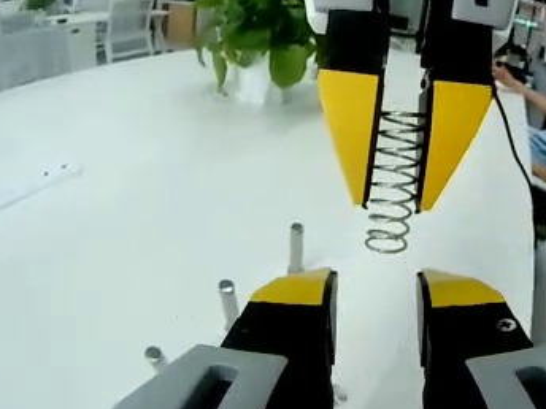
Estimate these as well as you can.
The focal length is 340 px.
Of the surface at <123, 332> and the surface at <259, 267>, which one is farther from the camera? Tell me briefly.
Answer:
The surface at <259, 267> is farther.
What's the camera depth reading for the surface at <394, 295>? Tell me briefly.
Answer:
Its depth is about 29.9 centimetres.
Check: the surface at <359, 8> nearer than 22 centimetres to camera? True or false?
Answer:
true
